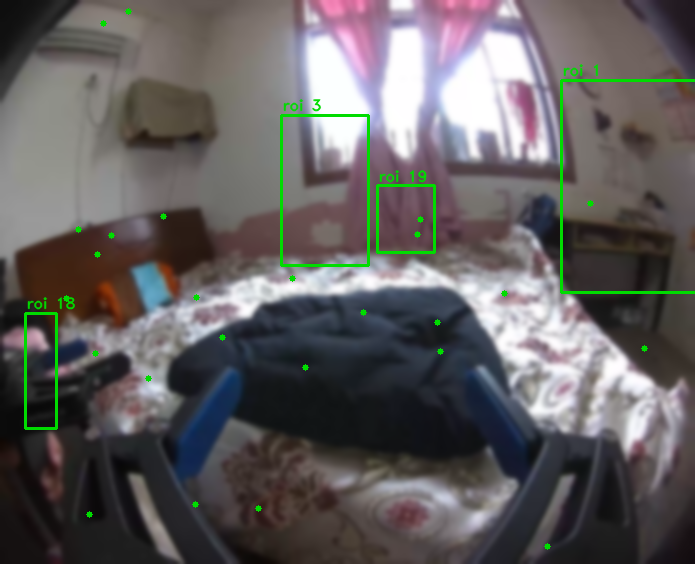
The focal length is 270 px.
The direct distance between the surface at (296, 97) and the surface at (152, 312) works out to 1.57 m.
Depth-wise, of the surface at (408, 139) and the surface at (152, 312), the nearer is the surface at (152, 312).
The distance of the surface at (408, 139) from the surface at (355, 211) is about 0.57 m.
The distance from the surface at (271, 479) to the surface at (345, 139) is 1.75 m.
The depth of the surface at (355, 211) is 1.55 m.
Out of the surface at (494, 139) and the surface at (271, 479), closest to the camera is the surface at (271, 479).
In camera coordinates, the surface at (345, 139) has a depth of 1.52 m.
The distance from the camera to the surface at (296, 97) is 1.41 m.
